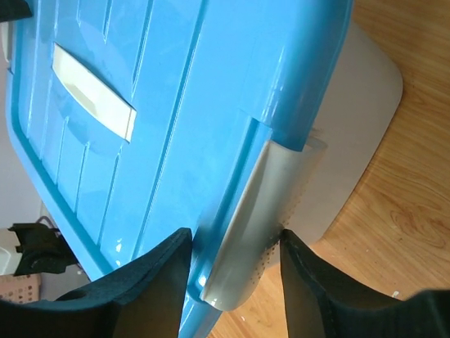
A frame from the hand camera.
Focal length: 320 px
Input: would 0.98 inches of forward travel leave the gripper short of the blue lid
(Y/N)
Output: Y.
